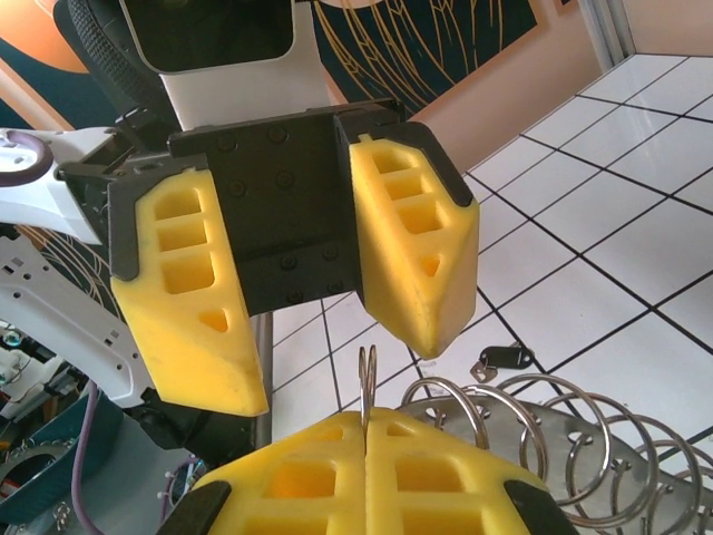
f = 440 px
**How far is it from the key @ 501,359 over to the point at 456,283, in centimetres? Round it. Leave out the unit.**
33

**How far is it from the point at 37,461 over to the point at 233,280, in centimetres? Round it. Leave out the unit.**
97

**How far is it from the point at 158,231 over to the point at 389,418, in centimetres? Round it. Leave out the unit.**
7

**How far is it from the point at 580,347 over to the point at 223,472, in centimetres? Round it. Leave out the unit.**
37

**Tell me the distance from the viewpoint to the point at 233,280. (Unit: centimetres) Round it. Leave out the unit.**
9

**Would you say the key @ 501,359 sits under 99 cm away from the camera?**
yes

